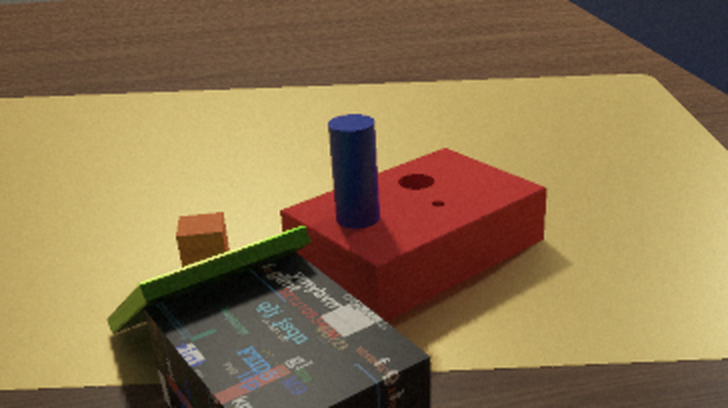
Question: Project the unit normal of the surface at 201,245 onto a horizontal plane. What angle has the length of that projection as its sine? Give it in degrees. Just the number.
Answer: 88

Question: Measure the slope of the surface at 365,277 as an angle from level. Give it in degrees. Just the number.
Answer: 90

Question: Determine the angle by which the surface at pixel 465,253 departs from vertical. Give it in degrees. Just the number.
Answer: 0

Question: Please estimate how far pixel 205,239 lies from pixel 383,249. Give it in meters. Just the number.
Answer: 0.07

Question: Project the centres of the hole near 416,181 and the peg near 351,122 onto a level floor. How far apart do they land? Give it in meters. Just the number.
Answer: 0.04

